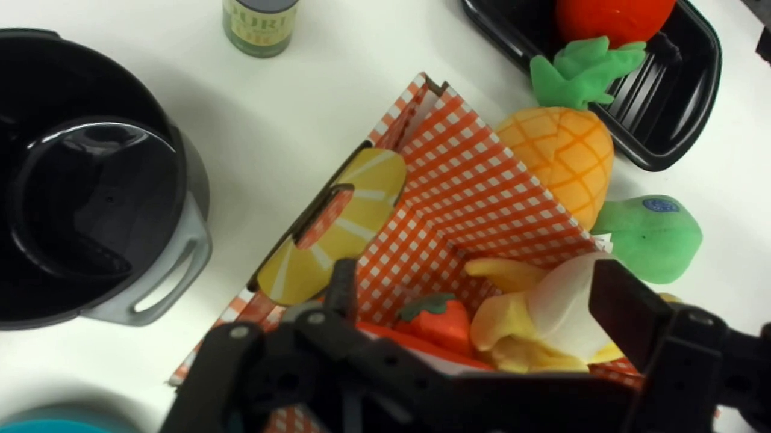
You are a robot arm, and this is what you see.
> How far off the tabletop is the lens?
11.4 inches
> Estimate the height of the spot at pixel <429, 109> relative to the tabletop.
3.4 inches
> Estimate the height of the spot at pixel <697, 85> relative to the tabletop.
0.9 inches
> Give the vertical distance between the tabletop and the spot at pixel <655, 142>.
0.7 inches
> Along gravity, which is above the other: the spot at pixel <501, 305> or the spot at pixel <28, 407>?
The spot at pixel <501, 305>
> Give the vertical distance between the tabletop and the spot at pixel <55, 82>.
2.5 inches
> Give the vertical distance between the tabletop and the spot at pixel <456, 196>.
2.0 inches
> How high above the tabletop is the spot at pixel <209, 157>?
0.0 inches
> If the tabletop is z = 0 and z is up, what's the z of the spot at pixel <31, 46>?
3.5 inches
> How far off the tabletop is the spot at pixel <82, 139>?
0.6 inches
